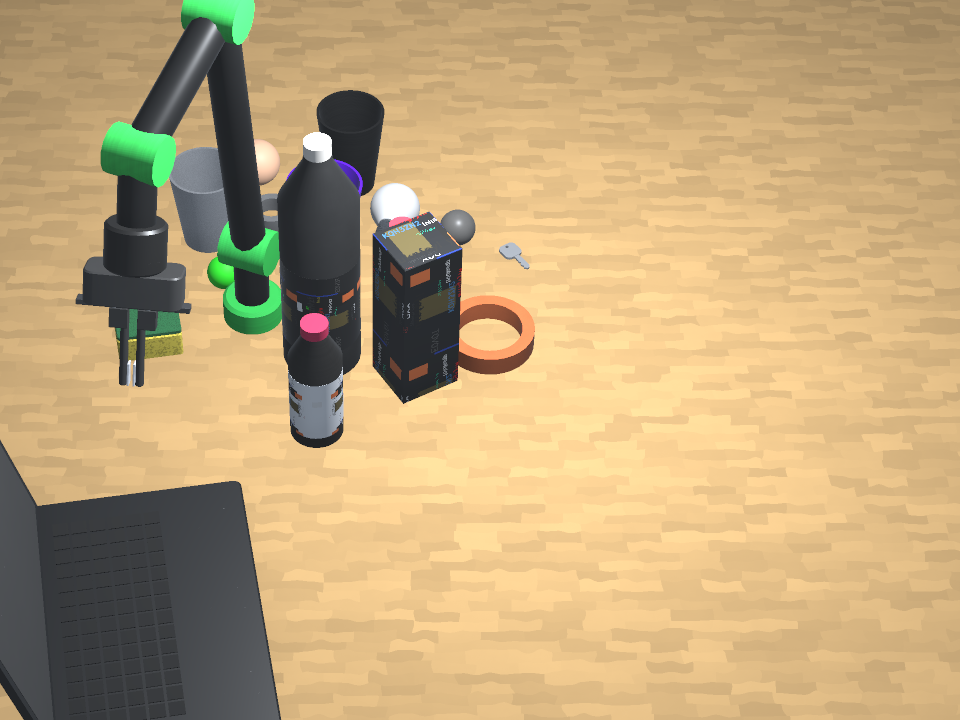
1. Estimate the camera's range to the ball at <459, 225>.
A: 1.6 meters
B: 2.7 meters
B
2. Judging by the image, how wide do you think the box at <416, 306> is? Round it.
0.1 meters
3. Can you estimate how far the ball at <459, 225> is from the laptop at <132, 606>?
A: 0.2 meters
B: 1.1 meters
C: 0.6 meters
D: 0.4 meters
C
